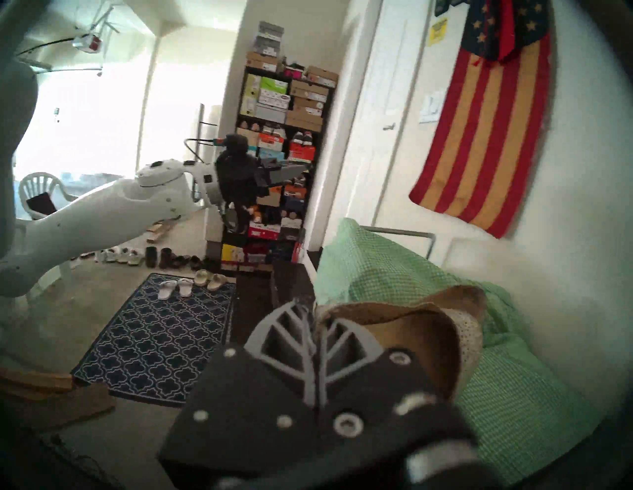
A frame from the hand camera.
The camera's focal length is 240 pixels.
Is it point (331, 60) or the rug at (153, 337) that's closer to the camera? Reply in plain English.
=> The rug at (153, 337) sits closer.
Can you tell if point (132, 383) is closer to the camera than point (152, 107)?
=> Yes.
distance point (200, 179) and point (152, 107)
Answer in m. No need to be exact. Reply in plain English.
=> roughly 4.7 m
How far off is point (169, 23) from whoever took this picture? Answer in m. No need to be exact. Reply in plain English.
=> 3.3 m.
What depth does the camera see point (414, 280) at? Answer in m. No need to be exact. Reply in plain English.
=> That's 0.4 m.
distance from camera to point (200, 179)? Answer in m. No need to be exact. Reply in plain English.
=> Roughly 0.4 m.
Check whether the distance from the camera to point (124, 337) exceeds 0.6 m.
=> Yes.
